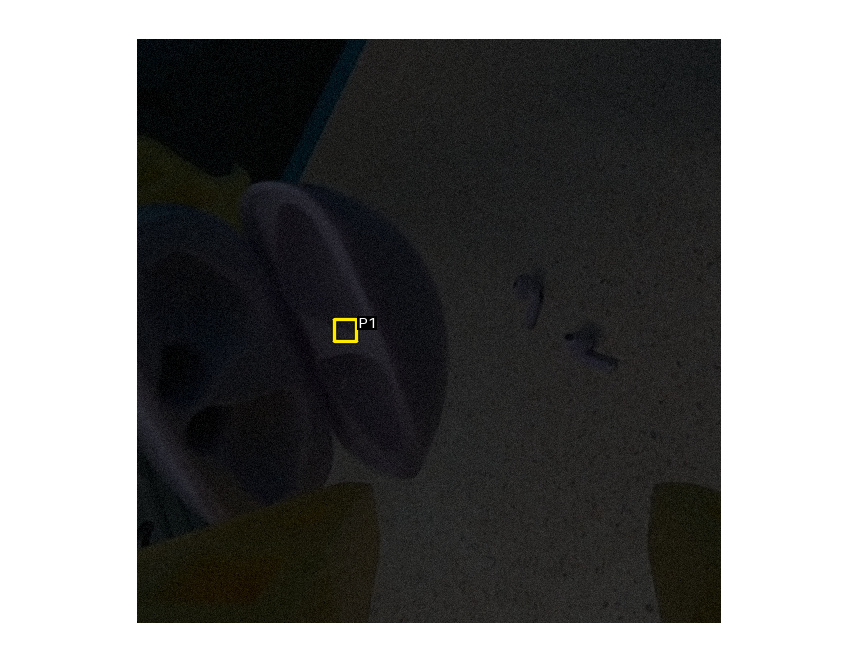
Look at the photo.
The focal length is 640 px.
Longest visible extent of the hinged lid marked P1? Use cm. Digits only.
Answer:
4.4
